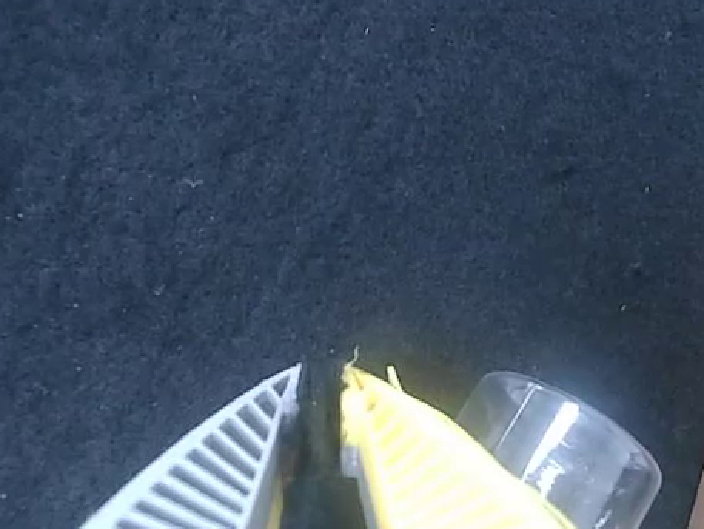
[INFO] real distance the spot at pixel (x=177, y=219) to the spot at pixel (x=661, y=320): 4.9 inches
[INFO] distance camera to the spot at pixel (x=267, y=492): 4.2 inches
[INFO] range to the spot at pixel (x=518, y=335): 6.8 inches
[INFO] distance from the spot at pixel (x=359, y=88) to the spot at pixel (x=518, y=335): 3.0 inches
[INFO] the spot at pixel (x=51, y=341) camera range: 6.3 inches
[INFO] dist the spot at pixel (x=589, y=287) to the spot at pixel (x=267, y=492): 4.2 inches
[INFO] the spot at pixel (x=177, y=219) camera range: 6.7 inches
